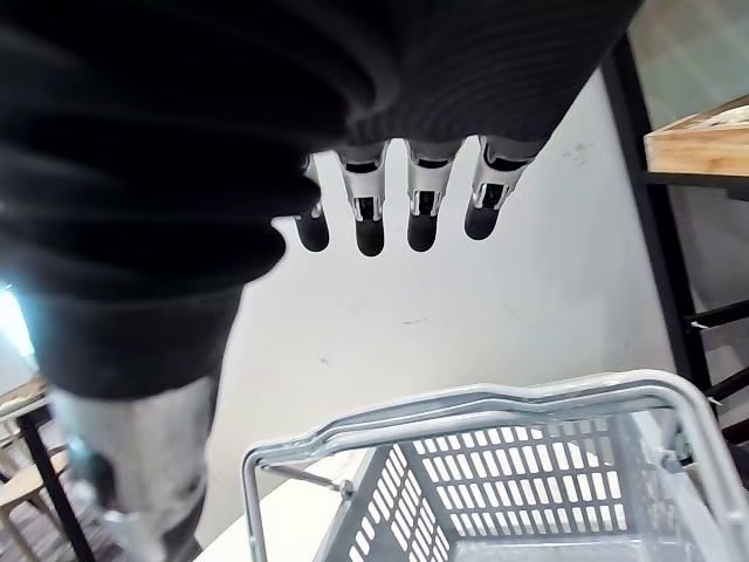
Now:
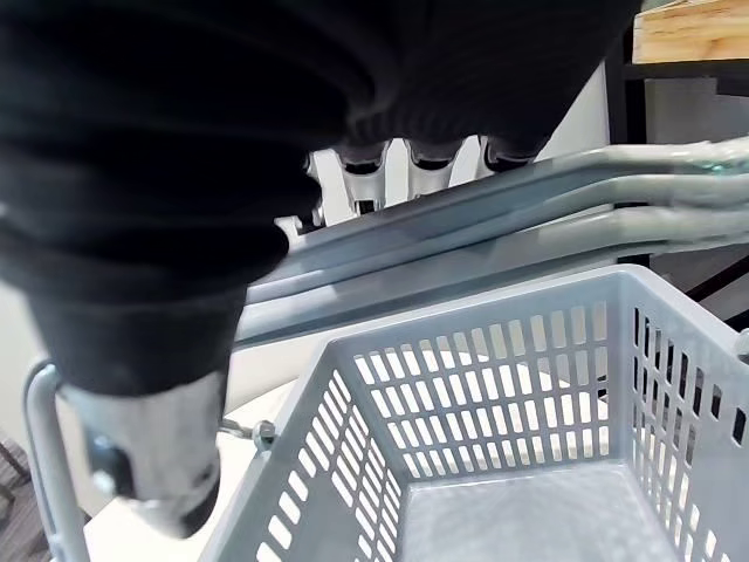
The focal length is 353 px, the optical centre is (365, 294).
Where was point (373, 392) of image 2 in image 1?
[424, 460]
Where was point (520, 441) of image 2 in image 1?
[547, 512]
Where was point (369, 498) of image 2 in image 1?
[420, 546]
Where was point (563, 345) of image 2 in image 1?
[572, 433]
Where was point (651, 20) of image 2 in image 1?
[659, 140]
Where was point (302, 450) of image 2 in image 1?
[371, 502]
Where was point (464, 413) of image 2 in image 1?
[498, 484]
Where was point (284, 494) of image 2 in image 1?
[359, 533]
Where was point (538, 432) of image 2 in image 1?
[562, 505]
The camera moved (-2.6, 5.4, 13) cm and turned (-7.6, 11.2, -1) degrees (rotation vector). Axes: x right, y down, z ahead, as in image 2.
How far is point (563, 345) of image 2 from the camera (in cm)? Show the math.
Match in image 1: (572, 433)
Lens distortion: small
Corrected for the turn = (572, 433) rotated by (7.6, -11.2, 1) degrees = (480, 375)
Shift in x = 480 - 563 = -83 px
Pixels from centre = 480 - 365 = 115 px
Depth = (focal length · move right - pixels from centre · move ahead) / shift = (353 · (-2.6) - 115 · 13) / (-83) = (-917.8 - 1495) / (-83) = -2412.8 / (-83) = 29.1 cm
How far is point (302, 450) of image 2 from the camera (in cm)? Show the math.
Match in image 1: (371, 502)
Lens distortion: small
Corrected for the turn = (371, 502) rotated by (7.6, -11.2, 1) degrees = (300, 445)
Shift in y = 445 - 450 = -5 px, too small to triangulate
Estimated depth ≈ 25.5 cm
